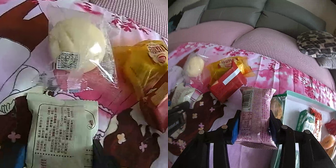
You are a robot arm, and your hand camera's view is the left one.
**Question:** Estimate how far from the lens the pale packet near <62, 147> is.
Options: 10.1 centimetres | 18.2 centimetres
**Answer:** 10.1 centimetres

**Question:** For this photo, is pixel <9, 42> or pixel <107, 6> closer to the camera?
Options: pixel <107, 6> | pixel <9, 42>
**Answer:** pixel <9, 42>

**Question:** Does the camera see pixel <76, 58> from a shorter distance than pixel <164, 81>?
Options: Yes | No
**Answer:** Yes

